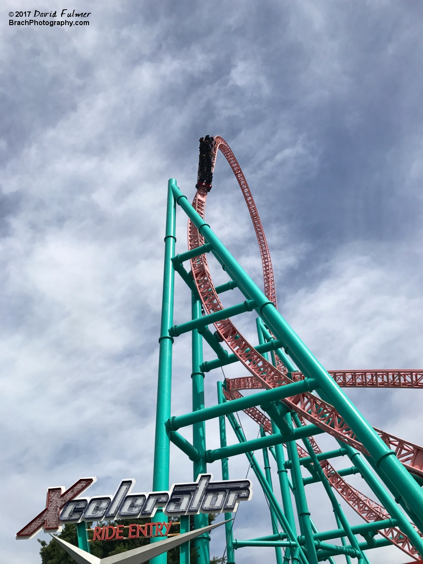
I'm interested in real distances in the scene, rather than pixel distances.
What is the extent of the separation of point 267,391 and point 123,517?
3.37m

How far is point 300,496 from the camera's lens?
12109 mm

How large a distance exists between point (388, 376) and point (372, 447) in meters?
5.78

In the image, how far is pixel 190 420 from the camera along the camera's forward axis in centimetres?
945

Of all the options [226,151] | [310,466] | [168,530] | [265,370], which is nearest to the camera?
[168,530]

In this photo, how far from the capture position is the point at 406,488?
21.5 ft

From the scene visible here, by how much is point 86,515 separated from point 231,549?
6983mm

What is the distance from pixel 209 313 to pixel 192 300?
1928 millimetres

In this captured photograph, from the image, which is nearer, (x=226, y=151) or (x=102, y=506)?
(x=102, y=506)

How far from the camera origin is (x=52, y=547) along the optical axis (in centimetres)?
1916

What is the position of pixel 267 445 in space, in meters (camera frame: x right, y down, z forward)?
(1.14, 3.32, 9.66)

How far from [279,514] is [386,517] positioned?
6948 millimetres

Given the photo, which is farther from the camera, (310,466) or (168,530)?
(310,466)

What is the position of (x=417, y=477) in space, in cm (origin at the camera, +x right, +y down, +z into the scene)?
(426, 405, 983)

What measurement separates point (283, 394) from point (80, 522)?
410 cm

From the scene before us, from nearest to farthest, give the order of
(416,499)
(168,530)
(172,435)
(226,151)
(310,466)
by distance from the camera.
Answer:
1. (416,499)
2. (168,530)
3. (172,435)
4. (310,466)
5. (226,151)

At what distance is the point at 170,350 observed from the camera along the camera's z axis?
35.3 feet

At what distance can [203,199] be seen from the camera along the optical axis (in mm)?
16500

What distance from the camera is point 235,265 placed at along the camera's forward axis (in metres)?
10.6

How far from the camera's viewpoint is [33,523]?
7.68 meters

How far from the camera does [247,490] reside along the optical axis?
7.64 m

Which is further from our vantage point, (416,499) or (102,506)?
(102,506)

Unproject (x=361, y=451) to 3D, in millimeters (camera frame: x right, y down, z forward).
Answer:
(2710, 3069, 8602)
